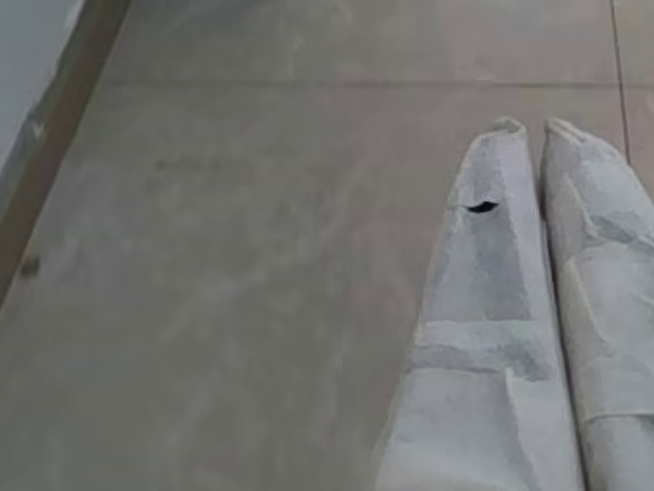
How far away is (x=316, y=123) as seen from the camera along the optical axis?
112.6cm

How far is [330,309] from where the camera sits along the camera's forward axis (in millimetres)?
955

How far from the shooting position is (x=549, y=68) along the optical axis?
114.7cm

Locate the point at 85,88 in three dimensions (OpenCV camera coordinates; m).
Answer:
(-0.264, -0.175, 1.174)

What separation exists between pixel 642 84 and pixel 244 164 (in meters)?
0.447

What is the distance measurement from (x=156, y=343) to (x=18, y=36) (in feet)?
1.127

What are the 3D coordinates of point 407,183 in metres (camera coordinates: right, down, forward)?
(0.085, -0.064, 1.050)

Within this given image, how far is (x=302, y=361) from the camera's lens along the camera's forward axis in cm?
92.1

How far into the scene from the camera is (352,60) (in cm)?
119.1

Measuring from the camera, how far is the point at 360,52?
119.9 cm

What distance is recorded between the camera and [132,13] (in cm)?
129.3

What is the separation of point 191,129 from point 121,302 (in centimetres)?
23.8

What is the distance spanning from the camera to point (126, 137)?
114.1 cm

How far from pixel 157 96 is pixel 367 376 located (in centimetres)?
45.6

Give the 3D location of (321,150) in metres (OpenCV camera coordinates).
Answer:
(-0.003, -0.101, 1.095)

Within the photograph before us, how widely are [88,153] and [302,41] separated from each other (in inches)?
11.07

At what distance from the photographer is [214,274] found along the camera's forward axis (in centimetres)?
100.0

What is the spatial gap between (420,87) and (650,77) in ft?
0.848
